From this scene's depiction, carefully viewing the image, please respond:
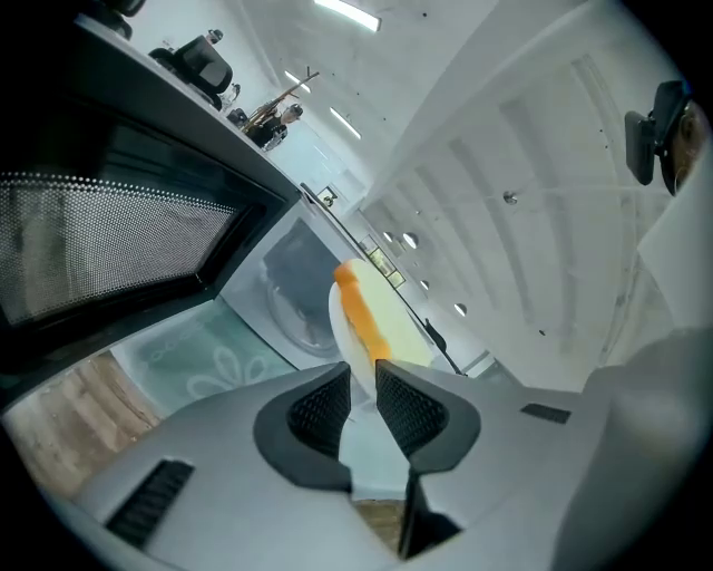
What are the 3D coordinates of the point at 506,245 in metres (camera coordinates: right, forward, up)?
(3.025, 2.755, 0.761)

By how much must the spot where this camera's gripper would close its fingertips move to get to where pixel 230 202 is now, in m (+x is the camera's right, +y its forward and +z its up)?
(-0.131, 0.020, 0.131)

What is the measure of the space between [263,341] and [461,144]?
143.25 inches

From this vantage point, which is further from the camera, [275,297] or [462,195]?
[462,195]

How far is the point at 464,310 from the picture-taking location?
4.995 m

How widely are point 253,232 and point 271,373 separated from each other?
0.774 feet

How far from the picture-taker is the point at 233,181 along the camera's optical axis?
0.103 meters

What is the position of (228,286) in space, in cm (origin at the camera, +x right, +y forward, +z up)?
(-22.1, 24.8, -0.5)

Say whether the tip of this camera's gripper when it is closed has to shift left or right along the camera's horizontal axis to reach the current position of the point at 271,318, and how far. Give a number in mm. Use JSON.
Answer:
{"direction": "left", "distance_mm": 172}

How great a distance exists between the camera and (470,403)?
53mm

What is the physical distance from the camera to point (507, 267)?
302.8 centimetres

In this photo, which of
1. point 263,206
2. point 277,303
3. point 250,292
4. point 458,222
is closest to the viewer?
point 263,206

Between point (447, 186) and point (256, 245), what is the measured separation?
13.394 ft

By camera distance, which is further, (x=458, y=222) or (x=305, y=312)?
(x=458, y=222)

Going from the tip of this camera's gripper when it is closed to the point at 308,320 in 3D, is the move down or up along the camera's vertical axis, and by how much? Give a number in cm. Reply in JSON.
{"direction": "down", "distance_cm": 3.7}

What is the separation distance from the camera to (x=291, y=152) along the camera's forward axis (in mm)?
3624

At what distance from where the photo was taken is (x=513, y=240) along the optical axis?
252.2cm

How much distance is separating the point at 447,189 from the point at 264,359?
419.3cm

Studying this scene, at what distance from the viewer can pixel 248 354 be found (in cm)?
24.8

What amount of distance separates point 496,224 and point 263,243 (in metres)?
3.913

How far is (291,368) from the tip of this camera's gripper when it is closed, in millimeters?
267

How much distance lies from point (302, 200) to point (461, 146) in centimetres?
347.3

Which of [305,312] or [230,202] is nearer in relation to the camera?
[230,202]

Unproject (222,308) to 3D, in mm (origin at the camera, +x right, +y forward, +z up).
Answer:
(-246, 256, -46)

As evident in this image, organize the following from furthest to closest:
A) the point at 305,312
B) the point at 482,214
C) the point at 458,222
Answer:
the point at 458,222 > the point at 482,214 > the point at 305,312

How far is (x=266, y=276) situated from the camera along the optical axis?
0.362m

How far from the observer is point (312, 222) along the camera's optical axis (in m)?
0.233
